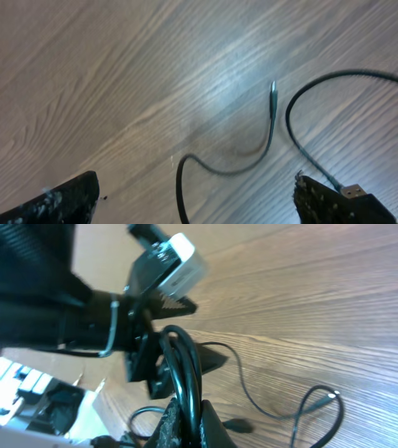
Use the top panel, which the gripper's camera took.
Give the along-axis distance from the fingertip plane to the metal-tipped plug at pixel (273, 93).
0.196 m in the pointing direction.
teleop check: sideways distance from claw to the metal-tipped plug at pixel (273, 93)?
For the metal-tipped plug at pixel (273, 93): 0.104 m right.
